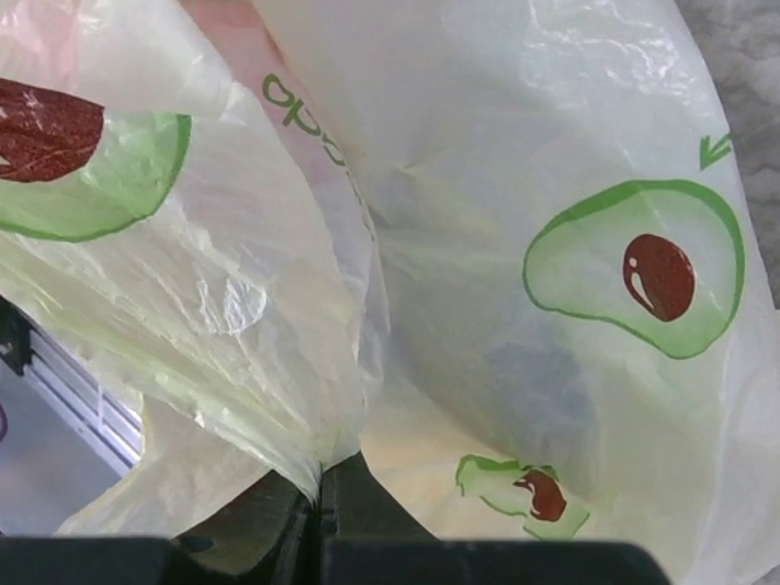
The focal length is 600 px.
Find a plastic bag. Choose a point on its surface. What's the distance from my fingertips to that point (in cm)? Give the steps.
Where the fingertips would meet: pixel (327, 434), depth: about 14.9 cm
Plastic bag: pixel (587, 378), depth: about 21.2 cm
Forward = object depth - fingertip depth = 21.2 - 14.9 = 6.3 cm
Right of the fingertips: about 9.1 cm
Down from the fingertips: about -1.2 cm
Straight-line distance = sqrt(forward^2 + right^2 + down^2) = sqrt(6.3^2 + 9.1^2 + (-1.2)^2) = 11.1 cm
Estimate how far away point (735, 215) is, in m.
0.167
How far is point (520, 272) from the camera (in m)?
0.216
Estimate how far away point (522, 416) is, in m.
0.233
